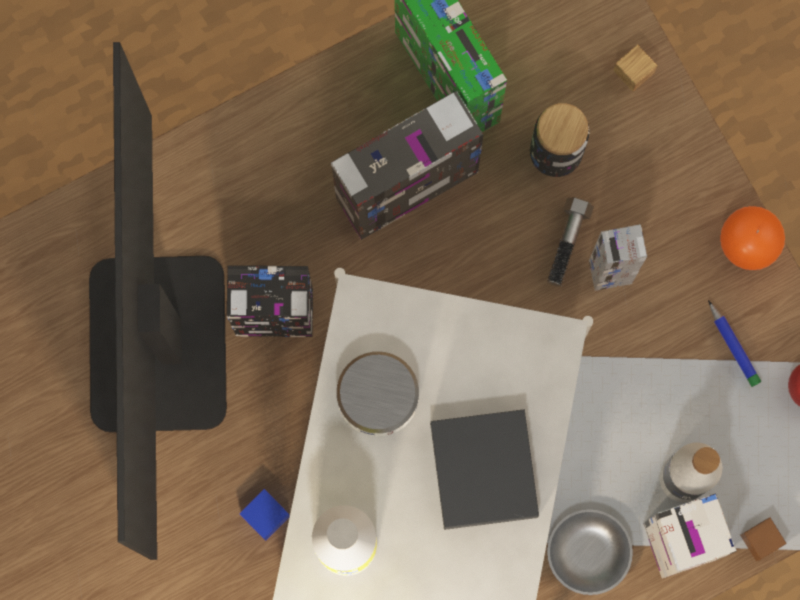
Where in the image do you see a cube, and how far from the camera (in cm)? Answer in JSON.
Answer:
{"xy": [265, 514], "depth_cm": 291.6}

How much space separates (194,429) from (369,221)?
0.340 meters

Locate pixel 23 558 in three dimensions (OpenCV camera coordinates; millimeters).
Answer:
(-466, 320, 2950)

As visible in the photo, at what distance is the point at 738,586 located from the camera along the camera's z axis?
3.793 metres

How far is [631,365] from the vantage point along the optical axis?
9.795 feet

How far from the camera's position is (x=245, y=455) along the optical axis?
297.1 cm

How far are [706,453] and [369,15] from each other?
1431 mm

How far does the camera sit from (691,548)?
9.093ft

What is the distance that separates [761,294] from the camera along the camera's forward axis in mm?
3003

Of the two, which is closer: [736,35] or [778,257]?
[778,257]

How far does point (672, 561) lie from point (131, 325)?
2.265ft

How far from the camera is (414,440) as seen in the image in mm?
2468

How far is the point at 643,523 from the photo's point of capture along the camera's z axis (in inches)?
115.92

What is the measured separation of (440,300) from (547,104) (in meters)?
0.623

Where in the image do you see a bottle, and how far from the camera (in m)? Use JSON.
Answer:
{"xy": [344, 540], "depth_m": 2.288}

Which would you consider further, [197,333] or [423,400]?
[197,333]

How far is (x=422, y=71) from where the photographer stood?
3023 mm

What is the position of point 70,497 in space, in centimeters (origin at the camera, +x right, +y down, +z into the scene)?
(-40.9, 24.5, 296.2)

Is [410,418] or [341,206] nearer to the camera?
[410,418]
